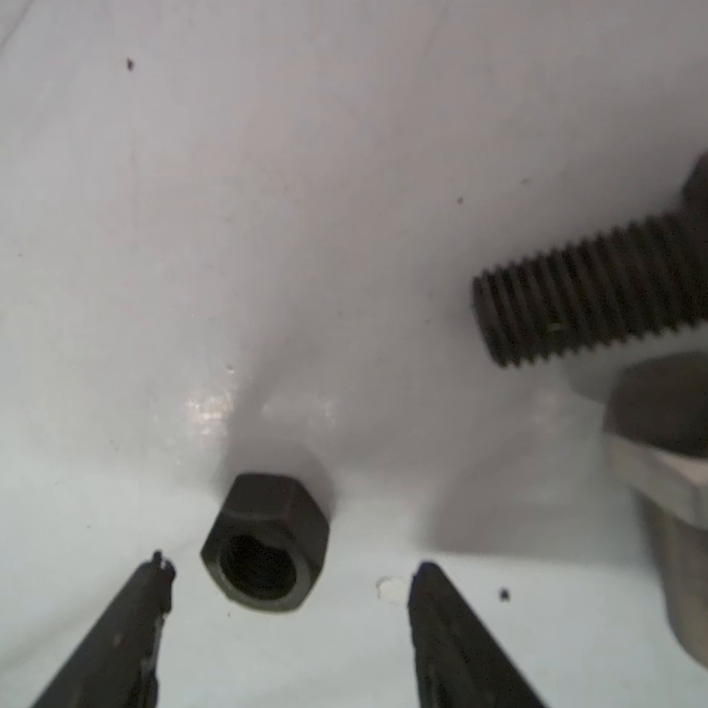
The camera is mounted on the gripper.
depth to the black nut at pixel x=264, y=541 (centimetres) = 9.8
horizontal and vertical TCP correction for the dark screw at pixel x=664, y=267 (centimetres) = right 4.9 / up 6.4
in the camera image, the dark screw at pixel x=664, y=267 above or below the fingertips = above
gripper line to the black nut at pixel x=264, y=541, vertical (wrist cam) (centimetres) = up 0.5
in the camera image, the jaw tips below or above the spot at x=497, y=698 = above
